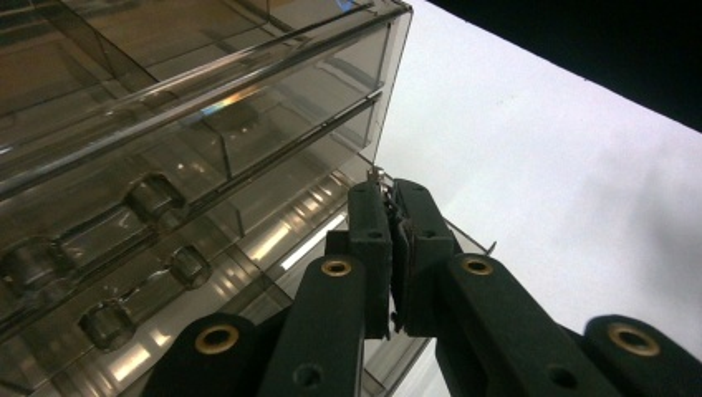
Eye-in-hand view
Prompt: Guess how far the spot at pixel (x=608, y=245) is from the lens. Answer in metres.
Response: 0.208 m

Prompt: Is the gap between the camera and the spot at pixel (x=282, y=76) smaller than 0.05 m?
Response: No

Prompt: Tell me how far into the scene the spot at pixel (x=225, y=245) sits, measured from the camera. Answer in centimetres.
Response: 12.7 cm

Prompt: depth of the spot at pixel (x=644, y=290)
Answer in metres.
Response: 0.192 m

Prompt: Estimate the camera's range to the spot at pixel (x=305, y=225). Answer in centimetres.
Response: 18.0 cm

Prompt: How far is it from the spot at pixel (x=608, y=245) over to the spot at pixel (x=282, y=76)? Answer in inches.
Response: 8.2 in

